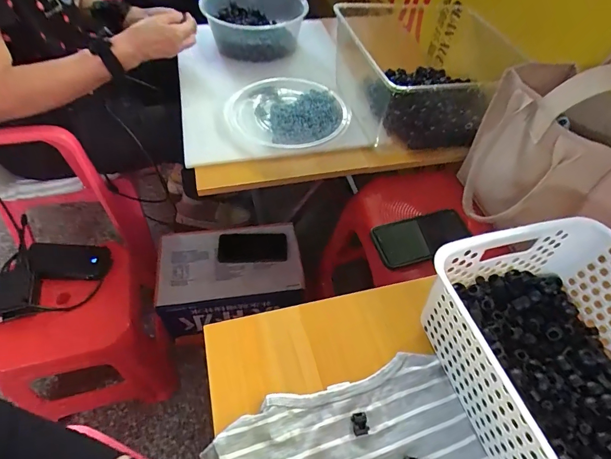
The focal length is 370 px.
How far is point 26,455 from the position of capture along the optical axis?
0.277 meters

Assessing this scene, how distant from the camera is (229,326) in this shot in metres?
0.432

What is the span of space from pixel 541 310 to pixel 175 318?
712 millimetres

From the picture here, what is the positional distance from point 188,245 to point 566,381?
0.772 meters

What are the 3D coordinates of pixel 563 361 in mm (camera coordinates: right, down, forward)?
(259, 132, 376)

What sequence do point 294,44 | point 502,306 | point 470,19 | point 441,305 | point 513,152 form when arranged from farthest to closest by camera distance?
1. point 294,44
2. point 470,19
3. point 513,152
4. point 502,306
5. point 441,305

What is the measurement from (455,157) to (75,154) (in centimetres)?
75.3

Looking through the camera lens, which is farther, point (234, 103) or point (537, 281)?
point (234, 103)

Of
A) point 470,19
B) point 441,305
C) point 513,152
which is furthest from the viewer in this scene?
point 470,19

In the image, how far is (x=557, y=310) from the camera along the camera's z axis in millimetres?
420

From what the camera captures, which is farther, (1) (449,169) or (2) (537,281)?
(1) (449,169)

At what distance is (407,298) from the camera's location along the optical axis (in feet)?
1.509

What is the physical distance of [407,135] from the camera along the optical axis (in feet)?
2.309

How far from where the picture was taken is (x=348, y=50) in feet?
2.591

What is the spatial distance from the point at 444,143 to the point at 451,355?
447mm

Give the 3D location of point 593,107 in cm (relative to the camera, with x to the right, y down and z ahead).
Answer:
(42.1, -17.9, 55.0)

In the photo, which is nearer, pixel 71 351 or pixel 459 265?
pixel 459 265

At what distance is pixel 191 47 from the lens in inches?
28.26

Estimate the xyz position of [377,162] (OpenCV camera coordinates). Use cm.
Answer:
(12.9, -12.0, 67.1)

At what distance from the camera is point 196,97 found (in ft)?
2.726

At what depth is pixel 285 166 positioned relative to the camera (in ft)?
2.143

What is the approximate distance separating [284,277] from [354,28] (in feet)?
2.576

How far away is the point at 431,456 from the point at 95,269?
69.1 cm
